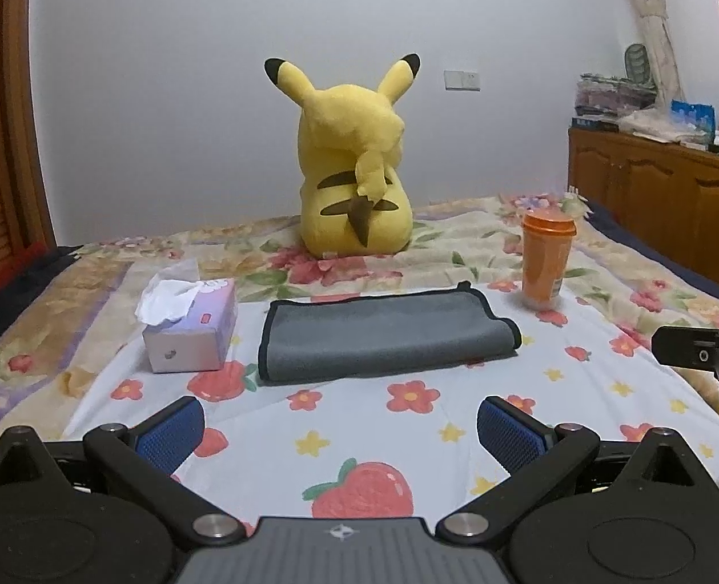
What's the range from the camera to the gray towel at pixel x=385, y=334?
Maybe 504 mm.
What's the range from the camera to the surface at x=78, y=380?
Maybe 460 mm.
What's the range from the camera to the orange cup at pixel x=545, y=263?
Maybe 552 mm.
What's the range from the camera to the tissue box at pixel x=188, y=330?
Maybe 445 mm.
